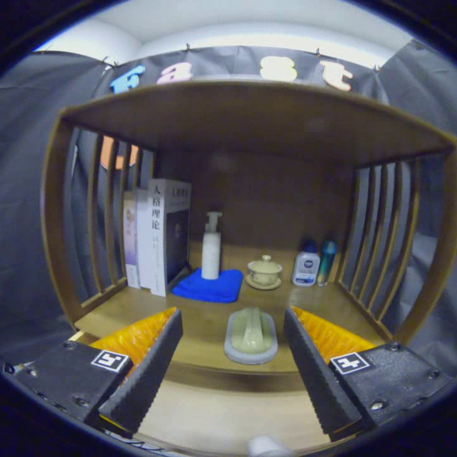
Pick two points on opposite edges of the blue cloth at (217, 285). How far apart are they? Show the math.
Real size ≈ 13.9 cm
Edge pixels: (177, 284), (240, 286)
Size in the image = √((240 − 177)² + (286 − 284)²) = 63 px
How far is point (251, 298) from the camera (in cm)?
43.4
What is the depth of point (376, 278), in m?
0.332
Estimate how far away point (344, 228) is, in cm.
50.6
